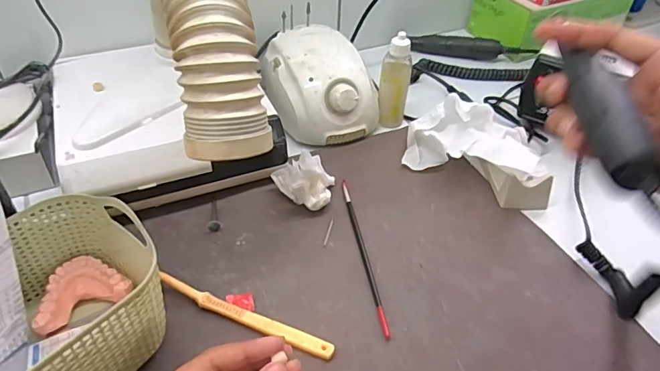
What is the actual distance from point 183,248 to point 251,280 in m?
0.071

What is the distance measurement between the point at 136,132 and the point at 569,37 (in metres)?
0.345

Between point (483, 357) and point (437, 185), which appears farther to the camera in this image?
point (437, 185)

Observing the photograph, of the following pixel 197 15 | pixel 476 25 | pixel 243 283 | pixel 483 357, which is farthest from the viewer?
pixel 476 25

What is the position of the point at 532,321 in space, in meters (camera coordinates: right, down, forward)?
(0.155, 0.104, 0.369)

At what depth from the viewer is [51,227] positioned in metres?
0.343

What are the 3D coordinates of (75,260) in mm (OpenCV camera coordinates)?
(-192, 56, 364)

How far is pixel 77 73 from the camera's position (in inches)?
19.61

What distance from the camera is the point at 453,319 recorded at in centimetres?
37.0

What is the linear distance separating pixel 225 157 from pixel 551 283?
28.1 centimetres

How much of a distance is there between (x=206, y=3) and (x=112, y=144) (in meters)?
0.168

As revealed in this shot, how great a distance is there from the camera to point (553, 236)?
0.435 m

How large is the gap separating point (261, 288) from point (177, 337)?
0.072 m

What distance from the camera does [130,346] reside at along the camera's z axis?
11.80 inches

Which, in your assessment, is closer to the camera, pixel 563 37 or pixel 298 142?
pixel 563 37

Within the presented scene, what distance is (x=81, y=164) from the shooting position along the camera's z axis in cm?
39.1

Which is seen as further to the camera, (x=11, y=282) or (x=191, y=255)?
(x=191, y=255)

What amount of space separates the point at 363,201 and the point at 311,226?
59 mm

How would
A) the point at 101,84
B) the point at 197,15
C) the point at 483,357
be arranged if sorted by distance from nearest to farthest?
1. the point at 197,15
2. the point at 483,357
3. the point at 101,84

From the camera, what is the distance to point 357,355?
1.133 feet

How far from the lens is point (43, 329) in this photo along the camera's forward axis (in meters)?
0.322

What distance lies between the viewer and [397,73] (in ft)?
1.699

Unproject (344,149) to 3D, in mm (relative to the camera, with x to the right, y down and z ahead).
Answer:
(15, -38, 513)
